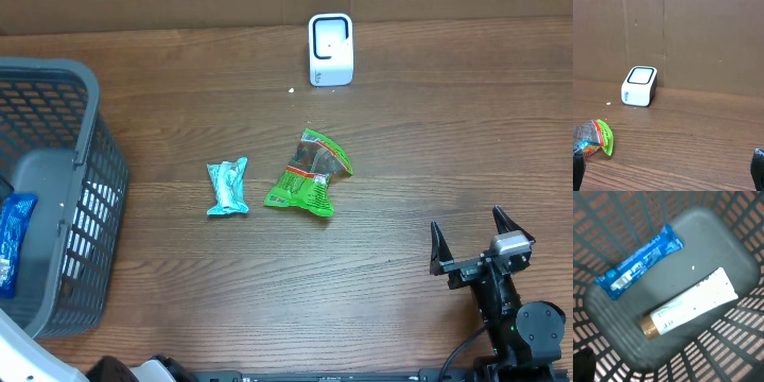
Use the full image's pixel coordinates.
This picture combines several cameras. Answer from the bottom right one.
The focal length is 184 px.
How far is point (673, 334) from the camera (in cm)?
40.0
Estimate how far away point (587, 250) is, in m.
0.289
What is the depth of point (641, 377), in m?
0.363
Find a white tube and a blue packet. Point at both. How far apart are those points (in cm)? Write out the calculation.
White tube: at (692, 301), depth ≈ 38.0 cm
Blue packet: at (638, 262), depth ≈ 37.2 cm
Offset across the image ≈ 13.4 cm
Depth offset = 38.0 − 37.2 = 0.8 cm
Total distance = √(offset across the image² + depth offset²) = √(13.4² + 0.8²) = 13.4 cm
